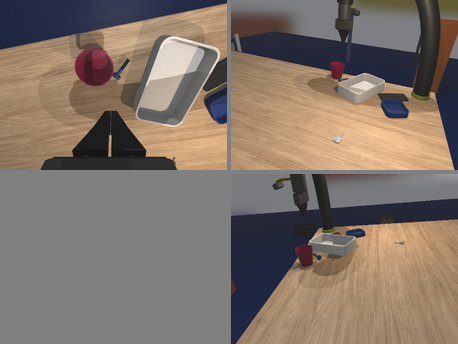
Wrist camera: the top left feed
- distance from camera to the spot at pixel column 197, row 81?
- The spot at pixel column 197, row 81 is at a depth of 0.354 meters.
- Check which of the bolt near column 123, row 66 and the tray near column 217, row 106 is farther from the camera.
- For the bolt near column 123, row 66 versus the tray near column 217, row 106, the deeper object is the tray.
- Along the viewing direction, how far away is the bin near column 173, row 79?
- The camera sees the bin near column 173, row 79 at a depth of 0.381 meters.
